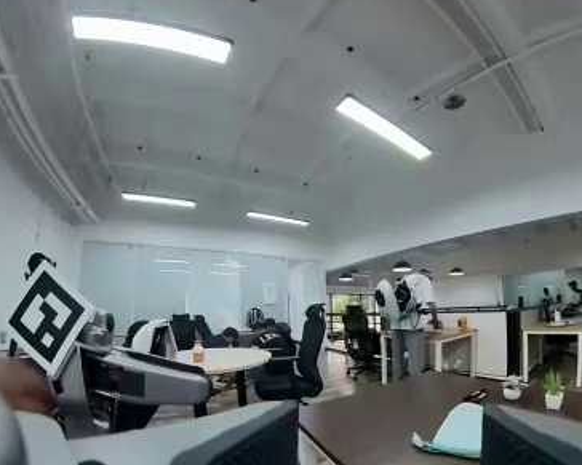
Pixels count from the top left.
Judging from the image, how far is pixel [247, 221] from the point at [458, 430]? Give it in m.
Approximately 5.68 meters.
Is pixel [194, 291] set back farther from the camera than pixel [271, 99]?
Yes.
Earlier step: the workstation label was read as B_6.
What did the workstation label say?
The workstation label said B_6.
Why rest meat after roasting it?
Resting helps the meat keep its juices when it is cut.
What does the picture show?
It shows an office-like room with tables, black chairs, several people, and a black-and-white square marker on the left.
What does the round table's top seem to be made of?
It looks like wood or a wood-like laminate.
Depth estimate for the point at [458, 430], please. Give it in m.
Approximately 0.36 meters.
